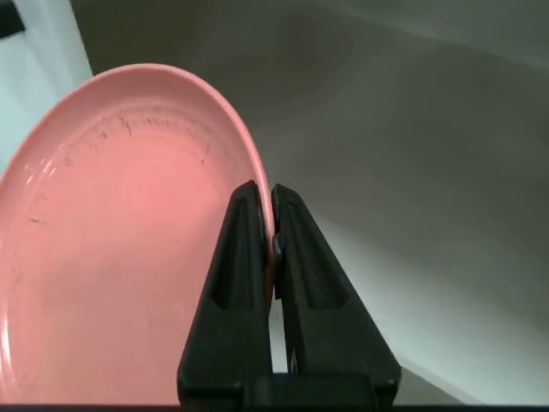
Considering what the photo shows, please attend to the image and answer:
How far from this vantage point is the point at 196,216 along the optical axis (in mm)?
139

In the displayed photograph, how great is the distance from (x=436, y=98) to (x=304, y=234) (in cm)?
40.8

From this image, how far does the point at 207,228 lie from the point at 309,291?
6.1cm

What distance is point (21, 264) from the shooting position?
17.0 centimetres

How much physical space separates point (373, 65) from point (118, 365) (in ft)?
1.477

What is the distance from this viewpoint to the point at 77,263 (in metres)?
0.162

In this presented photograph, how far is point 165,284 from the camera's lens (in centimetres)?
14.1

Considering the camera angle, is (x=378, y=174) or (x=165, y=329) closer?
(x=165, y=329)

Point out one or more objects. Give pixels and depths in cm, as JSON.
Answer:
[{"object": "pink plate", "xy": [105, 229], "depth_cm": 15.9}]

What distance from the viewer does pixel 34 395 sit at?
0.483 feet

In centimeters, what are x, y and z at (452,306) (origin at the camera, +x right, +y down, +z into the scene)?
(13.3, 7.6, 29.3)

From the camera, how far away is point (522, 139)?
1.336 ft

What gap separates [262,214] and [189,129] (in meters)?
0.059

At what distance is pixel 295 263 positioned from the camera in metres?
0.090

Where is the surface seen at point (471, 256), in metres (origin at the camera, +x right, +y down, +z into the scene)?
(0.159, 0.042, 0.317)

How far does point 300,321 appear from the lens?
7.7cm

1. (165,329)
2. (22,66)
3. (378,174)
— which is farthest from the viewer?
(378,174)

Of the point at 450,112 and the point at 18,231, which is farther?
the point at 450,112
